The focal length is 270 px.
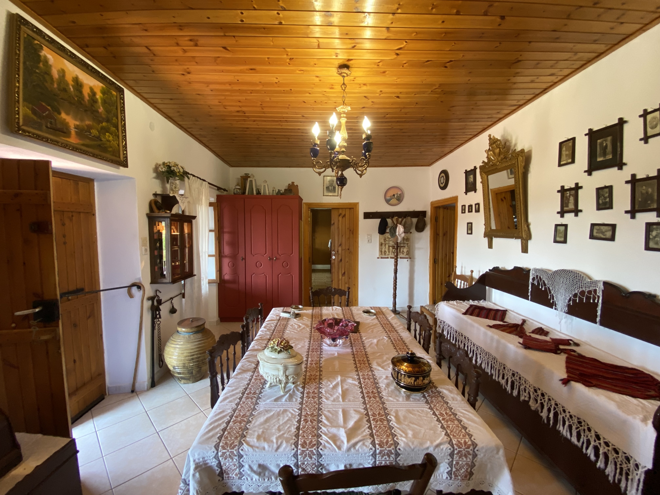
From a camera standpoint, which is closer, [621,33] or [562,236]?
[621,33]

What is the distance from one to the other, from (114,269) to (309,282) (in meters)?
3.08

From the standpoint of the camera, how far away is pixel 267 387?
1331 mm

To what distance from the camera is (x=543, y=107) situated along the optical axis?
7.61ft

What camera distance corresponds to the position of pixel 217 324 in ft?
13.6

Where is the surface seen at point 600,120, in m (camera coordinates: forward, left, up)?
(1.84, -1.85, 0.87)

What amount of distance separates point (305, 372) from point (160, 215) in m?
2.03

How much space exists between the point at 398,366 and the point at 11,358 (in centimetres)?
225

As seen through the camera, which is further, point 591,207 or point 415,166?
point 415,166

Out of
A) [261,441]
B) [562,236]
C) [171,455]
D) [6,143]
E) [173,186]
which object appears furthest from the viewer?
[173,186]

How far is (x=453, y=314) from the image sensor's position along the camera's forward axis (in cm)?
279

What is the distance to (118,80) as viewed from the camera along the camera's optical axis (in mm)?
2119

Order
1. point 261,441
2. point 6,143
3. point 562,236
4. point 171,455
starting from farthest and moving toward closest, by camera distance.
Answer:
1. point 562,236
2. point 171,455
3. point 6,143
4. point 261,441

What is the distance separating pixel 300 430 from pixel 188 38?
225 cm

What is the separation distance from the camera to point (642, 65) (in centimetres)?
159

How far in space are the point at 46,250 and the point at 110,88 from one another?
129cm

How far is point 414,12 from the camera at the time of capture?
1489 millimetres

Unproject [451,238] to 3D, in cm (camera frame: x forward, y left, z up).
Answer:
(468, -211, 16)

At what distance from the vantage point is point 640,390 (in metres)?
1.39

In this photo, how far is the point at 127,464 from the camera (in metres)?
1.71

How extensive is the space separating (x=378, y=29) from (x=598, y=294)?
225cm

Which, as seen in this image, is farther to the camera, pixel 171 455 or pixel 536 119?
pixel 536 119

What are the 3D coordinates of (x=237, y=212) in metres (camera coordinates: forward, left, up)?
(4.11, 1.41, 0.53)
